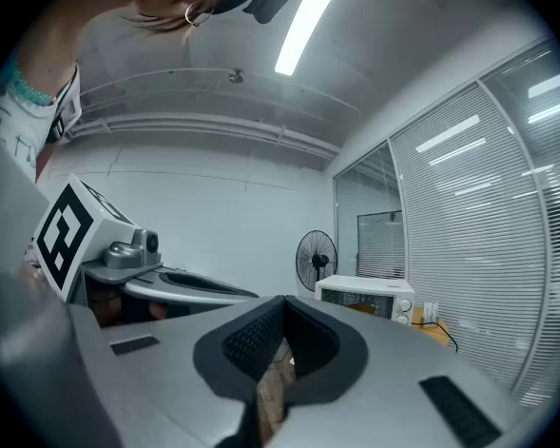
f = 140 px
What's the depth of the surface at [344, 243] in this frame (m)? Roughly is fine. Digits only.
1.9

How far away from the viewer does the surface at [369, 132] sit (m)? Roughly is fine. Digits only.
1.4

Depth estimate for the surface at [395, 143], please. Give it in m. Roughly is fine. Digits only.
1.1

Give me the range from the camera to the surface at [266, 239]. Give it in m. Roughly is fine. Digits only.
2.0

